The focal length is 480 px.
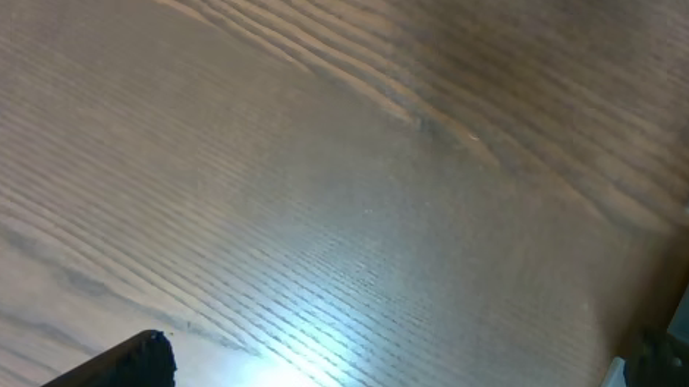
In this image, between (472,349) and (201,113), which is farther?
(201,113)

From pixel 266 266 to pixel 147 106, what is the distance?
5.30 inches

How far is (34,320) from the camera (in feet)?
1.119

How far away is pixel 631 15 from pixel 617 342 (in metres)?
0.211

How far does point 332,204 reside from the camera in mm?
315

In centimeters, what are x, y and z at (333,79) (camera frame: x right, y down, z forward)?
(-0.7, -7.5, 31.6)

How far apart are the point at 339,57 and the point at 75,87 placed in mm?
182

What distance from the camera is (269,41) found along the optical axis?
322 millimetres

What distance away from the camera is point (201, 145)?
1.073 feet

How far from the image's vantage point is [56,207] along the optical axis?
1.115 ft

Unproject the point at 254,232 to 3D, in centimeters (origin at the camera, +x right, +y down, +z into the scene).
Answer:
(-5.9, 2.6, 32.2)

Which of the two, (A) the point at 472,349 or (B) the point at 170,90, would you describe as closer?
(A) the point at 472,349

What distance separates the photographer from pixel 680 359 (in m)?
0.072

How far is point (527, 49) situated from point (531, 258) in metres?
0.136

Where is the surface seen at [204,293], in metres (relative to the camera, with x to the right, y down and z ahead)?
(-0.092, 0.066, 0.325)

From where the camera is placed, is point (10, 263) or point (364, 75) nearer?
point (364, 75)

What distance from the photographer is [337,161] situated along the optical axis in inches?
12.39

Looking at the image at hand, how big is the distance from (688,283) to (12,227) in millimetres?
450

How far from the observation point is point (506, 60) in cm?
30.0

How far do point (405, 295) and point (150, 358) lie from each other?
228 millimetres

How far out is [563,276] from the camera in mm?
294
